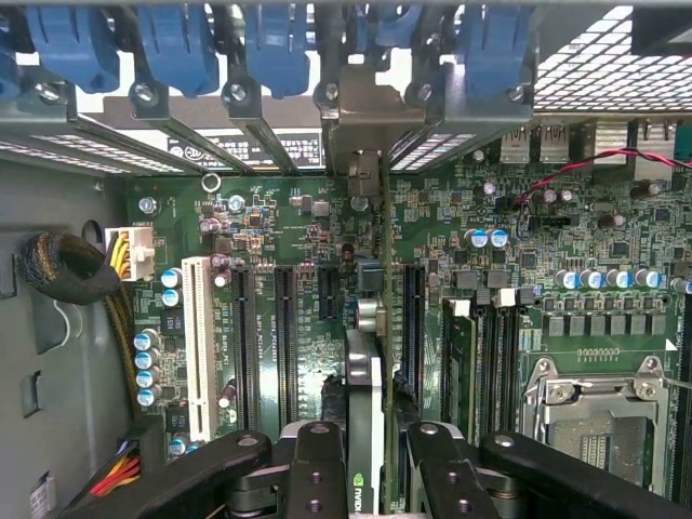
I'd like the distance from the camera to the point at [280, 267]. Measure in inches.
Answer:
8.0
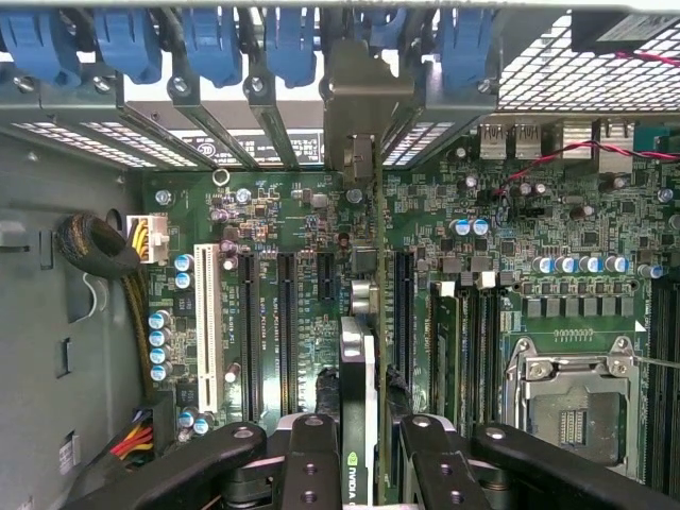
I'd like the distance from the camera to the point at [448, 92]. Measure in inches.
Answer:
4.4
